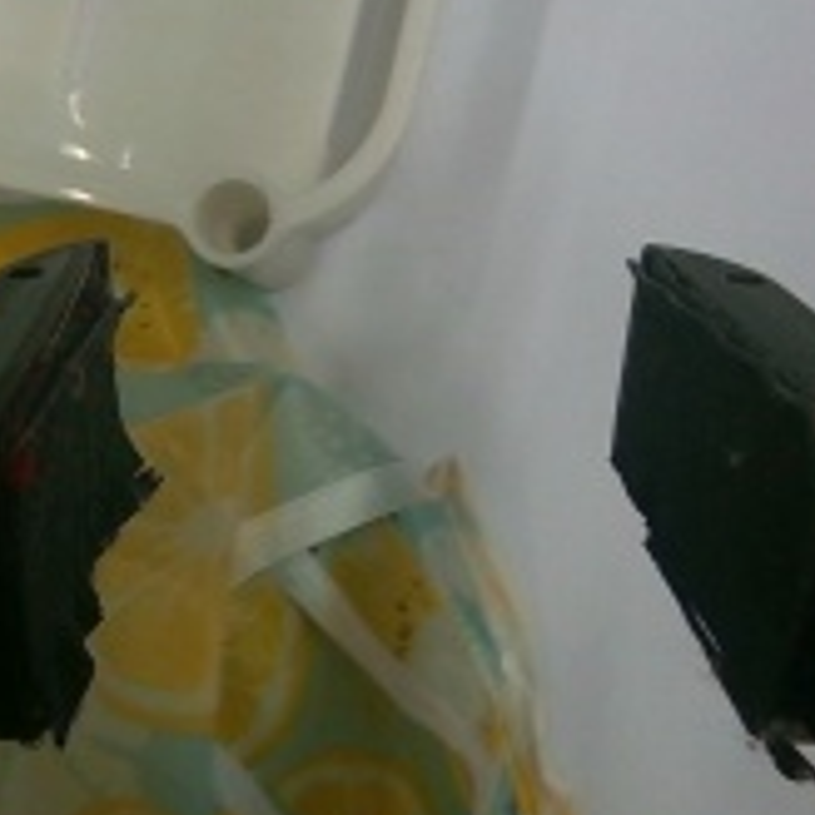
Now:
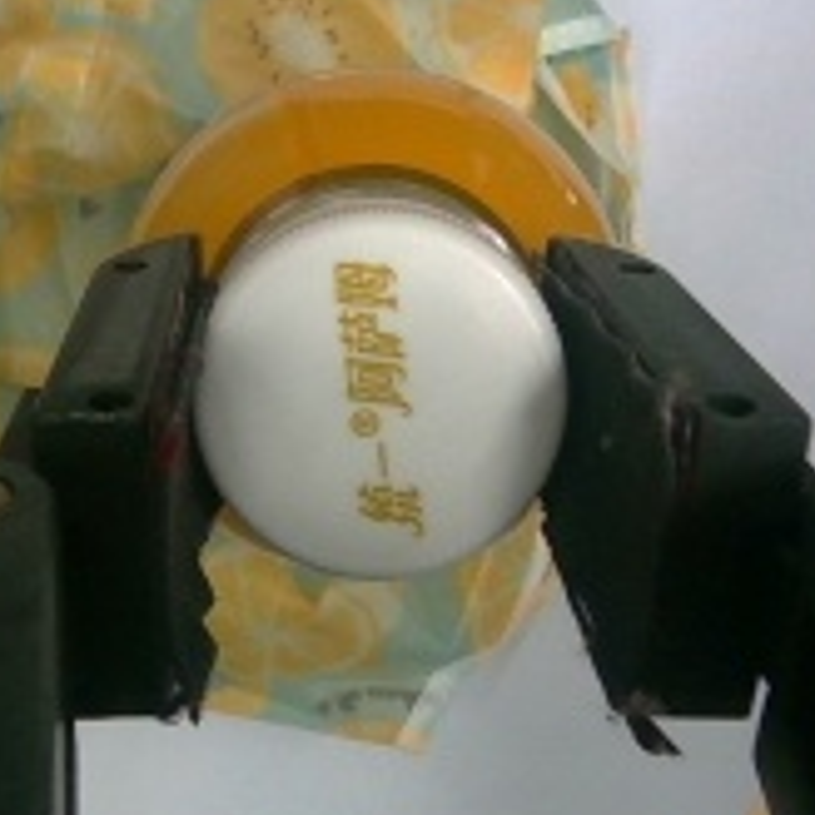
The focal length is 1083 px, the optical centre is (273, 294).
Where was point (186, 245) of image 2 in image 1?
moved
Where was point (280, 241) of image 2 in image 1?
out of view
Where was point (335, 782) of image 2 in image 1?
out of view
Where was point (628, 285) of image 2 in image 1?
on the gripper
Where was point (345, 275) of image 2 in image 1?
out of view
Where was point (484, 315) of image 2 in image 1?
out of view
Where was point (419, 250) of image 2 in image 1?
out of view
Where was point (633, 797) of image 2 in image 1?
out of view
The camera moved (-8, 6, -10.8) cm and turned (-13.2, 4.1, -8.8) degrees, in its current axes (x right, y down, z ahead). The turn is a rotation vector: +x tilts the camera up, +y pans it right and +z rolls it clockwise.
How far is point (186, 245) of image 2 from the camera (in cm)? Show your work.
Match in image 1: it moved, so can't triangulate
Depth by eye ≈ 10.8 cm
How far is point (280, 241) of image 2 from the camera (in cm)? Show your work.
Match in image 1: out of view, so can't triangulate
Depth by eye ≈ 9.1 cm
